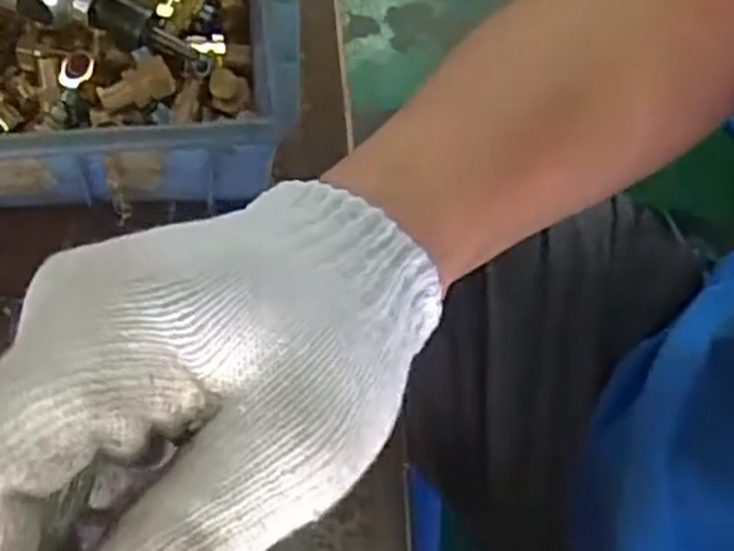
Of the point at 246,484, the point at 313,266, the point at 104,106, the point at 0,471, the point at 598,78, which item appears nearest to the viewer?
the point at 0,471

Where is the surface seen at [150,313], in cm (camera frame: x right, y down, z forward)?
(-4.4, 0.8, 17.0)

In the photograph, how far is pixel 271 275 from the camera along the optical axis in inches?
7.50

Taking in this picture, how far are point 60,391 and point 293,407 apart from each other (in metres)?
0.049

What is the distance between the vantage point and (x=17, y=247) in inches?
14.91

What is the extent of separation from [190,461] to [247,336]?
0.029 metres

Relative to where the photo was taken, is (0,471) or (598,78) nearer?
(0,471)

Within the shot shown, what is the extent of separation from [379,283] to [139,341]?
6.7 centimetres

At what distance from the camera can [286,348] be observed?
18.4 centimetres

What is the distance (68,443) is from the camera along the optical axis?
16.1cm

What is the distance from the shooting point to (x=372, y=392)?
194 millimetres

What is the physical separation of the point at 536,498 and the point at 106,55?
13.02 inches

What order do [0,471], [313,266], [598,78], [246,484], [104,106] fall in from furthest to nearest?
[104,106] → [598,78] → [313,266] → [246,484] → [0,471]

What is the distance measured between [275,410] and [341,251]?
0.048 metres

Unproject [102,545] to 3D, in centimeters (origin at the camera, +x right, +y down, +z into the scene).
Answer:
(-5.4, 5.5, 16.9)

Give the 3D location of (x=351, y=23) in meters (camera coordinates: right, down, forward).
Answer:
(-0.026, -0.401, 1.356)

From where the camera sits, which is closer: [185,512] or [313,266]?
[185,512]

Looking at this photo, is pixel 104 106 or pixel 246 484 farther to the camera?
pixel 104 106

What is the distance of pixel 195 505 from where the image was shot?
173mm

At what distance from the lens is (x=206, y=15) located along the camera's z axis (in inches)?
14.47

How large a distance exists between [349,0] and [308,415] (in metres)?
1.256

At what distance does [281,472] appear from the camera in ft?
0.577

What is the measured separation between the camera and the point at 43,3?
33.8 cm
